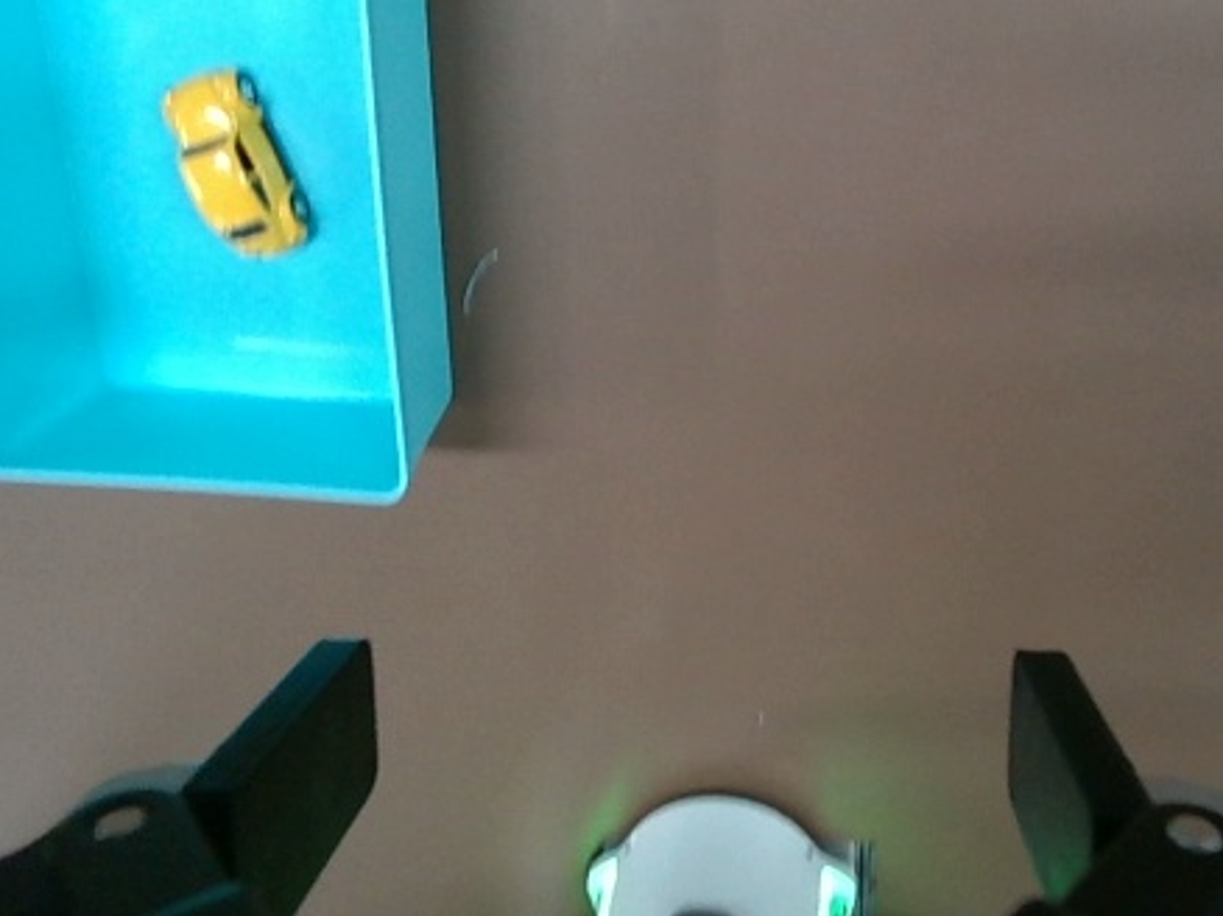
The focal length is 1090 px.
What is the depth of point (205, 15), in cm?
59.3
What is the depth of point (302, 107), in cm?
60.6
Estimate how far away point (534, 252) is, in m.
0.624
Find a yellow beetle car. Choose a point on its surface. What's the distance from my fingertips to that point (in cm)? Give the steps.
Where the fingertips would meet: pixel (694, 711), depth ≈ 16.4 cm
Yellow beetle car: pixel (235, 166), depth ≈ 58.4 cm
Forward = object depth − fingertip depth = 58.4 − 16.4 = 42.0 cm
Right of the fingertips ≈ -27.5 cm
Down from the fingertips ≈ -13.6 cm
Straight-line distance = √(forward² + right² + down²) = √(42.0² + (-27.5)² + (-13.6)²) = 52.0 cm
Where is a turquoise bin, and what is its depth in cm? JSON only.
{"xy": [397, 180], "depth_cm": 54.3}
